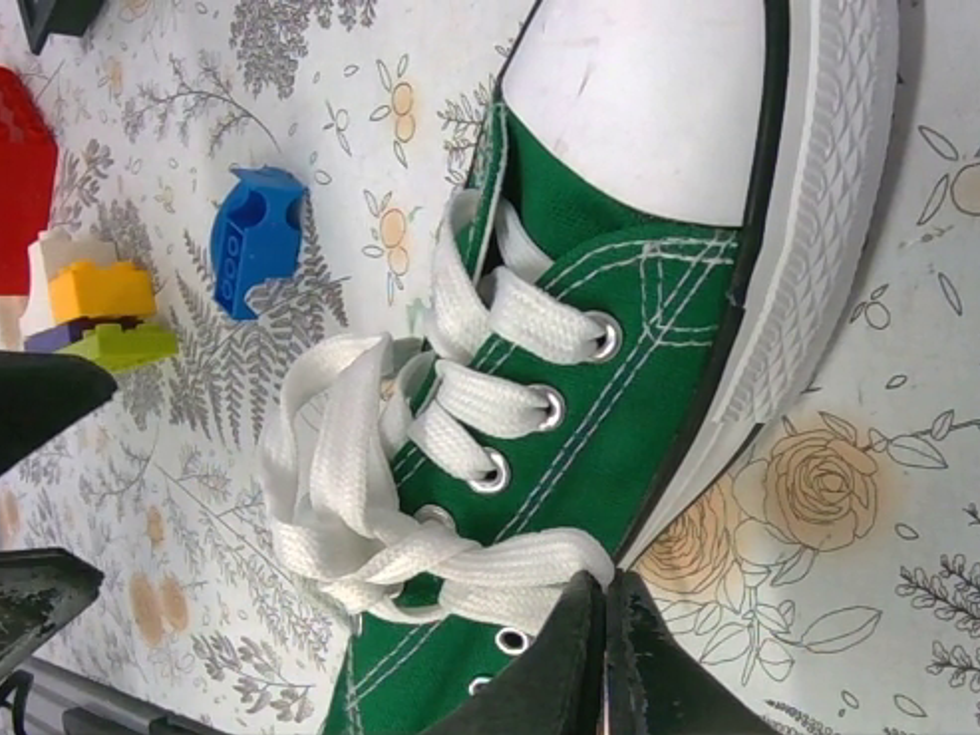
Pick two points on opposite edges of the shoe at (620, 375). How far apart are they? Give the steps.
True span ≈ 7.1 cm
Edges: (438, 252), (734, 453)
Span in pixels = √((734 - 438)² + (453 - 252)²) = 358 px
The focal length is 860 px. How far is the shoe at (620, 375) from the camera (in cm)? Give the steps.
Depth = focal length × true span / span in pixels = 860 × 7.1 / 358 = 17.1 cm
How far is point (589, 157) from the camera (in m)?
0.15
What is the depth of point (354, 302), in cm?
28.2
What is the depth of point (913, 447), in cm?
16.8
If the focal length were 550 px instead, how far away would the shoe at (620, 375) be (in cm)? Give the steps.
Depth = focal length × true span / span in pixels = 550 × 7.1 / 358 = 10.9 cm
